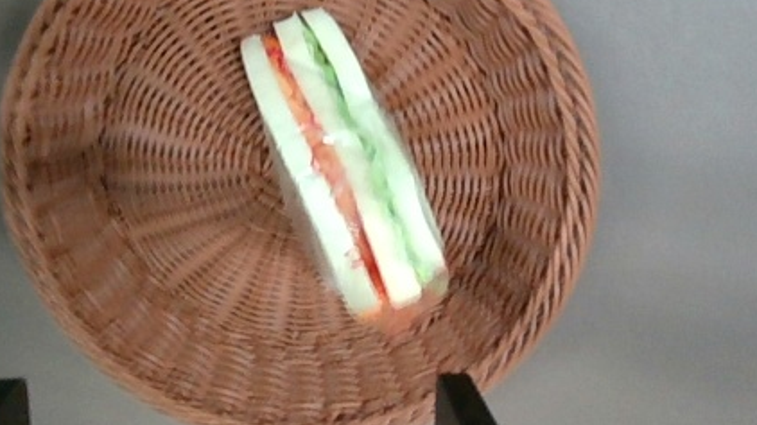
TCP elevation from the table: 23.1 cm.
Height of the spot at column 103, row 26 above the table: 3.0 cm.
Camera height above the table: 37.5 cm.
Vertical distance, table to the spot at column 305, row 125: 8.2 cm.
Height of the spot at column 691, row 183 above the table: 0.0 cm.
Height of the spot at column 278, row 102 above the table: 7.0 cm.
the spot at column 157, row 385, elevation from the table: 4.9 cm.
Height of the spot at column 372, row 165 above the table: 10.1 cm.
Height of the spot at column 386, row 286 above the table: 12.9 cm.
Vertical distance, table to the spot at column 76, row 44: 3.8 cm.
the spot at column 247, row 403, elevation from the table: 4.2 cm.
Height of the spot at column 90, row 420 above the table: 0.0 cm.
